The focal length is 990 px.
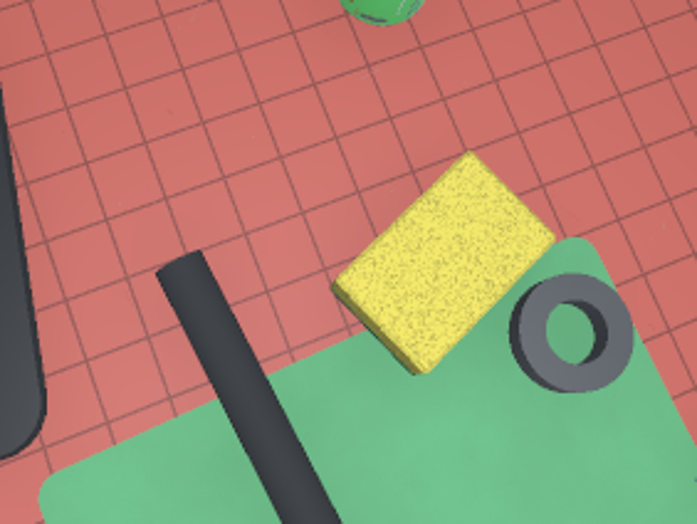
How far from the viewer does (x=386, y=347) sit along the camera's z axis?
1.652 feet

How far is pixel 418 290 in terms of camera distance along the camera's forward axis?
482 mm

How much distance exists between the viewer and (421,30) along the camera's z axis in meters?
0.539

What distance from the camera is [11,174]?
491mm

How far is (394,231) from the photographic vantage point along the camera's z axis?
0.485 m
